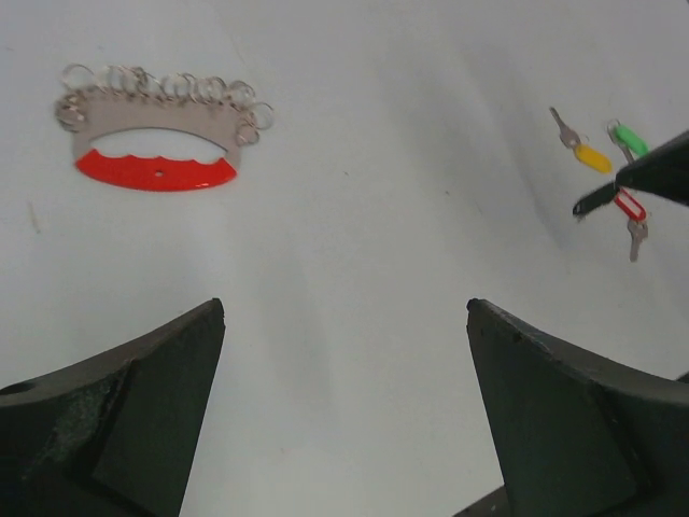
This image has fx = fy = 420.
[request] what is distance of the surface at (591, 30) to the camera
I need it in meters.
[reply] 0.53 meters
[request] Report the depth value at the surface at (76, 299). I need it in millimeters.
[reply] 291 millimeters
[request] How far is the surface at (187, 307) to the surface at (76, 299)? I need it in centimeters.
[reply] 7 centimeters
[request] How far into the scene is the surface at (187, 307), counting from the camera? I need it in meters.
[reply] 0.31 meters
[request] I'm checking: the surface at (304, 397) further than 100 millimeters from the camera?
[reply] yes
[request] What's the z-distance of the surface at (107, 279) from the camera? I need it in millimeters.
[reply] 300 millimeters
